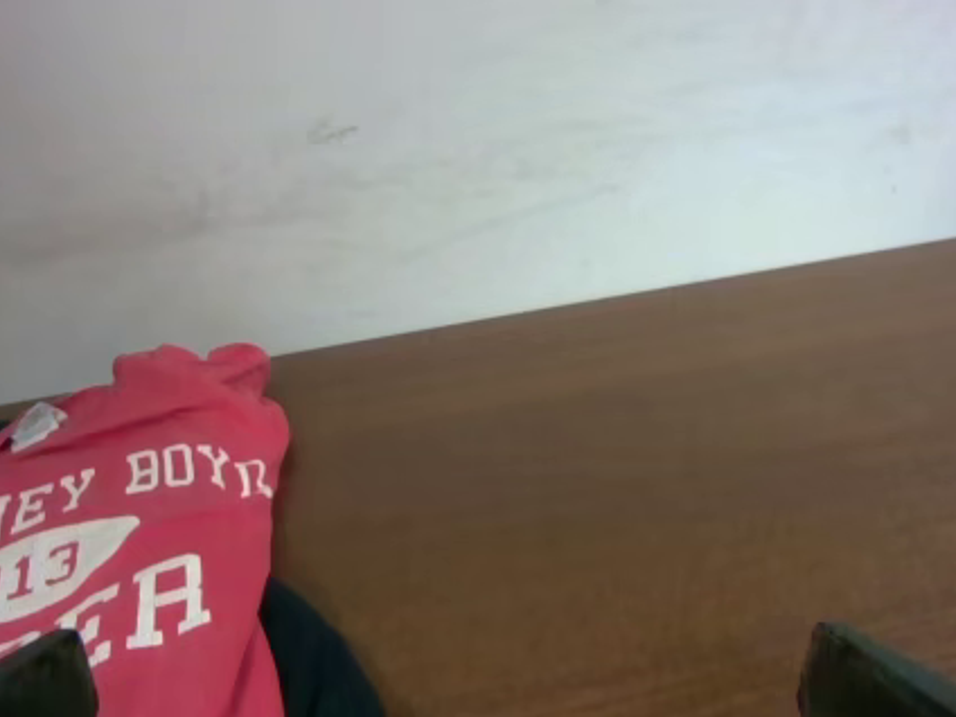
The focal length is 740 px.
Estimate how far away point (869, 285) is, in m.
0.579
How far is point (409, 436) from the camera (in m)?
0.484
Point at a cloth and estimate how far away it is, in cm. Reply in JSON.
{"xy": [86, 526], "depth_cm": 40.8}
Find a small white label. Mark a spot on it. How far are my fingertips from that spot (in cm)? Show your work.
Where the fingertips would meet: at (445, 666), depth: about 9.5 cm
Small white label: at (41, 418), depth: about 51.6 cm
Forward = object depth - fingertip depth = 51.6 - 9.5 = 42.1 cm
Right of the fingertips: about -29.0 cm
Down from the fingertips: about -2.6 cm
Straight-line distance = sqrt(forward^2 + right^2 + down^2) = sqrt(42.1^2 + (-29.0)^2 + (-2.6)^2) = 51.2 cm
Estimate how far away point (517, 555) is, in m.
0.369
